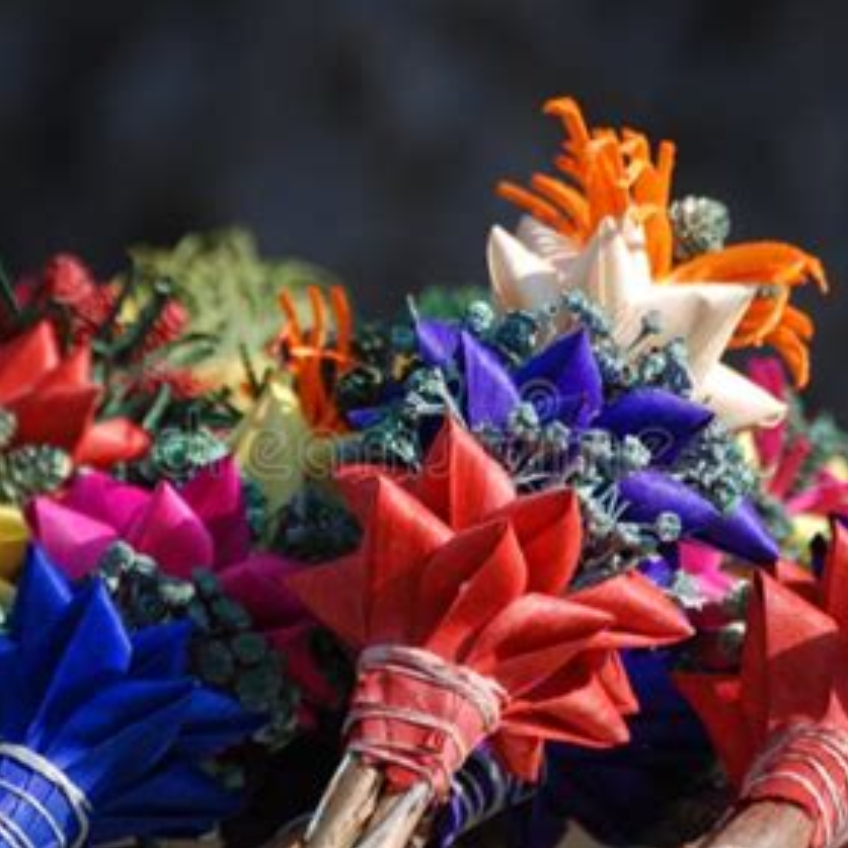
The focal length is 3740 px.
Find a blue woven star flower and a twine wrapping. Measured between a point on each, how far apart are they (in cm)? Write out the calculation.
Blue woven star flower: pixel (588, 439), depth ~ 81.3 cm
Twine wrapping: pixel (831, 785), depth ~ 79.7 cm
Difference across the image ~ 9.0 cm
Depth difference = 81.3 - 79.7 = 1.6 cm
Total distance = sqrt(difference across the image**2 + depth difference**2) = sqrt(9.0**2 + 1.6**2) = 9.1 cm
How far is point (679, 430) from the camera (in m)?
0.833
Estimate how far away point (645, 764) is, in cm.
89.4
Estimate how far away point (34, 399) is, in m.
0.990
